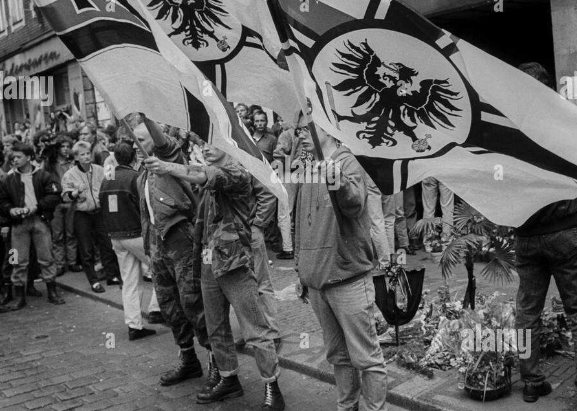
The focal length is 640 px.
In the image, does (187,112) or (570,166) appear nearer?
(570,166)

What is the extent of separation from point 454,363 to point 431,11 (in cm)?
740

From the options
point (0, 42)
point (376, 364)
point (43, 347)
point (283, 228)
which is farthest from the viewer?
point (0, 42)

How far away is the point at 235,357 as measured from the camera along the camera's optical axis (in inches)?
206

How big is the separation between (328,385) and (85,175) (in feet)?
20.4

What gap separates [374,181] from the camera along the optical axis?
329 cm

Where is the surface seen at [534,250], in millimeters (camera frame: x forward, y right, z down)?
(4140, 1601, 295)

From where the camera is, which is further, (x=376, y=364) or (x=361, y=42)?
(x=376, y=364)

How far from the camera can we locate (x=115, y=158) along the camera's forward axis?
7.75 meters

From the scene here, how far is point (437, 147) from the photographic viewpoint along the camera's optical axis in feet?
10.9

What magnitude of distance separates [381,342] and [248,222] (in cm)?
176

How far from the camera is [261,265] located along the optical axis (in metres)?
5.55

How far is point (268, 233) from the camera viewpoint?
11.4 metres

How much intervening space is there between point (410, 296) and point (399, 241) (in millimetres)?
4453

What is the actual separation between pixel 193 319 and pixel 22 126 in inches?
698

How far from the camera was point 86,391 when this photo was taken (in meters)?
5.59

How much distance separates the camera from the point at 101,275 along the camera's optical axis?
35.1 ft

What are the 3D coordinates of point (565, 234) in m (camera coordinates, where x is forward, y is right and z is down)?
(4.05, 1.76, 0.19)

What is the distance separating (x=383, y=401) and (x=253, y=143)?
1811mm

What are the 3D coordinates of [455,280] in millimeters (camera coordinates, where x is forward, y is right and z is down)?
(7819, 2048, 919)

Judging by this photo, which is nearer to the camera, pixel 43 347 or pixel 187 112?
pixel 187 112

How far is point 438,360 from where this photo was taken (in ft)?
17.0

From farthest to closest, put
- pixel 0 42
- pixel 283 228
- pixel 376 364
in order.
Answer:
pixel 0 42, pixel 283 228, pixel 376 364
